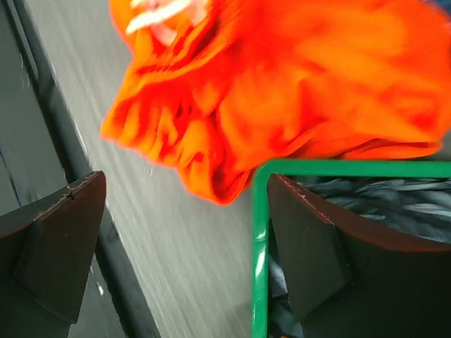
How far is it, along the gripper's heading, from the fingertips to the green basket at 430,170?
=> Around 1.9 in forward.
is the gripper right of the grey garment at 413,206
Write 1 for yes and 0 for no.
=> 0
Exercise: find the lateral displacement from the fingertips to the green basket.
=> Estimate: 6.9 in to the right.
How much does the wrist need to advance for the fingertips to be even with the grey garment at 413,206?
=> About 1.1 in along the axis.
